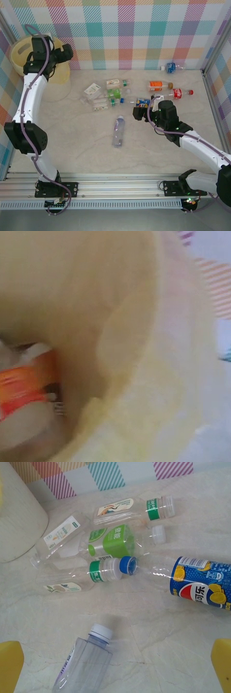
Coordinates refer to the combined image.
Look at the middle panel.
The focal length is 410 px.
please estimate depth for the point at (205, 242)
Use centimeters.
35.4 centimeters
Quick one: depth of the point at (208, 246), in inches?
14.0 inches
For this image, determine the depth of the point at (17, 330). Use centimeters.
36.5 centimeters
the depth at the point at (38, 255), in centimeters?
29.1 centimeters
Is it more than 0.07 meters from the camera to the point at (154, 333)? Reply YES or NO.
YES
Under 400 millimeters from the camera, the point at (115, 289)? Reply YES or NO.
YES
